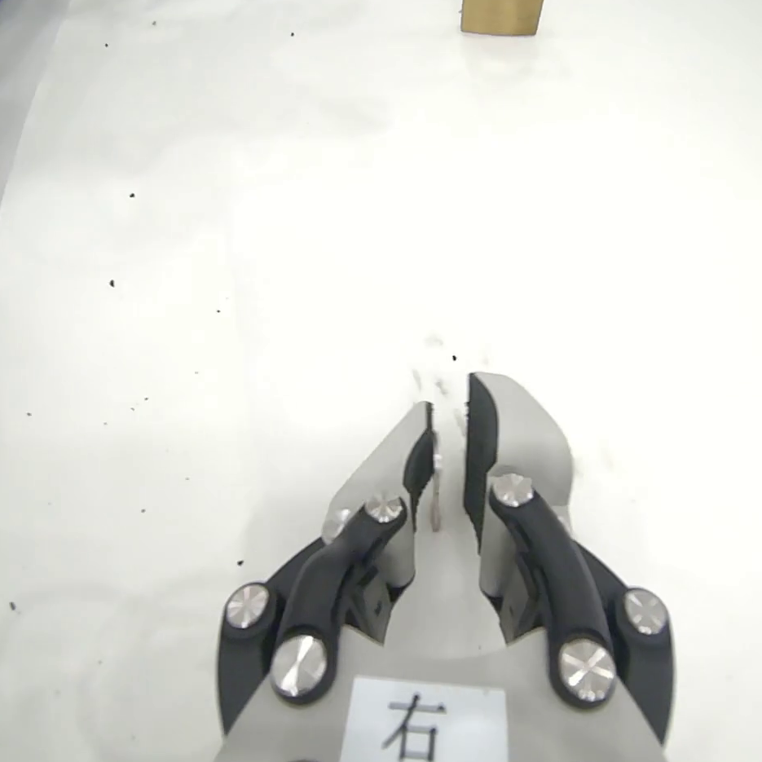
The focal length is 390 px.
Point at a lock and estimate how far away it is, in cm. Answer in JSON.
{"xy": [500, 11], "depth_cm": 20.0}
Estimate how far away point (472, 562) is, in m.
0.133
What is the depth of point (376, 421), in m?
0.145
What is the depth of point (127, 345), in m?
0.154
